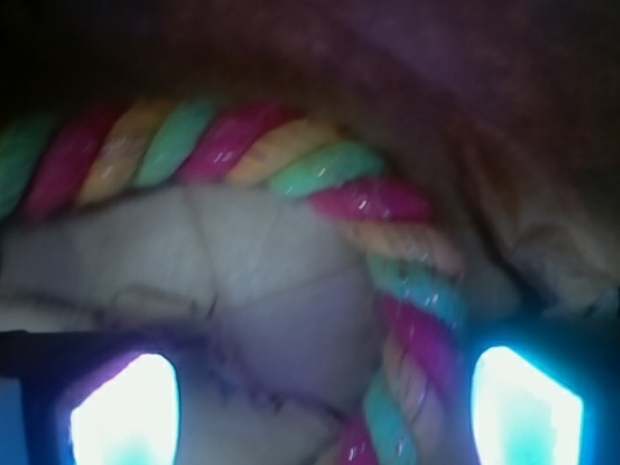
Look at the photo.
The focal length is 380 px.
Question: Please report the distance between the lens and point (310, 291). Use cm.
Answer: 8.8 centimetres

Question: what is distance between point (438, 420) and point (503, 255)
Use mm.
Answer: 39 millimetres

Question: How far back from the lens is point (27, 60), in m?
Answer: 0.086 metres

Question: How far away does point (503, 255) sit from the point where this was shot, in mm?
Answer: 87 millimetres

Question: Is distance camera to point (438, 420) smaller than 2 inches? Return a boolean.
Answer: False

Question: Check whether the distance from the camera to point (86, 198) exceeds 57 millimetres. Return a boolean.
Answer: True

